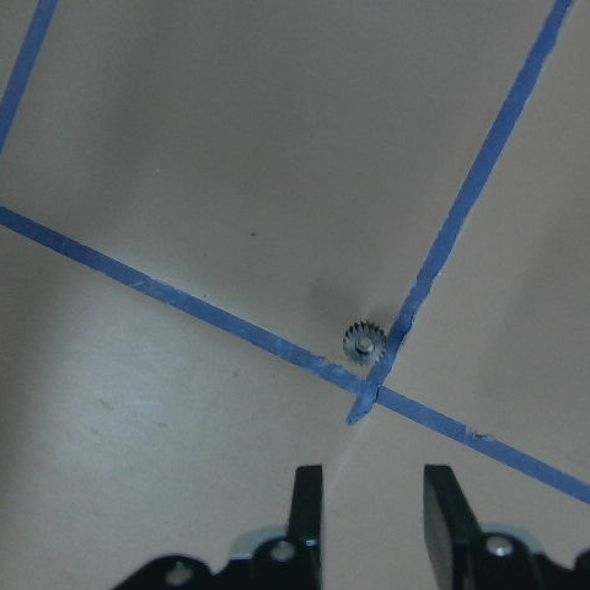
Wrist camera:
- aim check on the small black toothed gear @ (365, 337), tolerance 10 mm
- nope
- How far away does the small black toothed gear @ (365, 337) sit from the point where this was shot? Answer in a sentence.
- As far as I can tell, the small black toothed gear @ (365, 337) is 304 mm from the camera.
